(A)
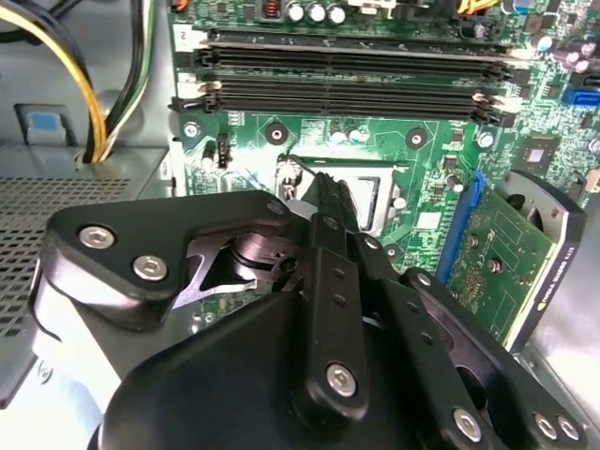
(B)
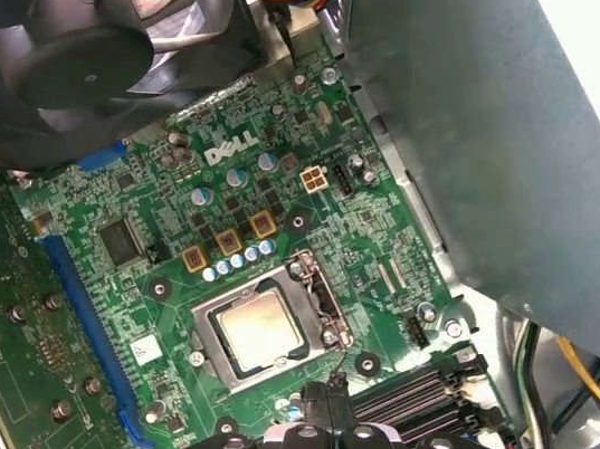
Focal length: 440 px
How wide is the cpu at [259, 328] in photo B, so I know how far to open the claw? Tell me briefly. Approximately 34 millimetres.
